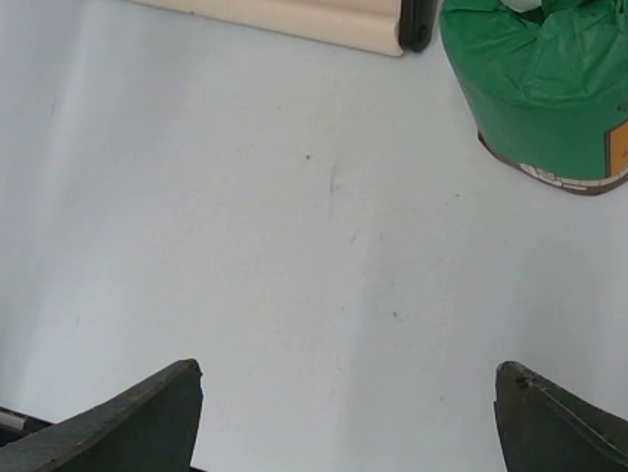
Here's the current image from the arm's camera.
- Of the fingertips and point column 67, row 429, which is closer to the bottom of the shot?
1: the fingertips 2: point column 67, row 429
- 2
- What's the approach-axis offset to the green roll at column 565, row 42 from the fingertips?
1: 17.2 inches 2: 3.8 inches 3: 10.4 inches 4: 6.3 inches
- 4
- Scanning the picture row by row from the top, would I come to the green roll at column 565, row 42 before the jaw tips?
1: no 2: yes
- 2
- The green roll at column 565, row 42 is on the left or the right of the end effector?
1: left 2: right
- 2
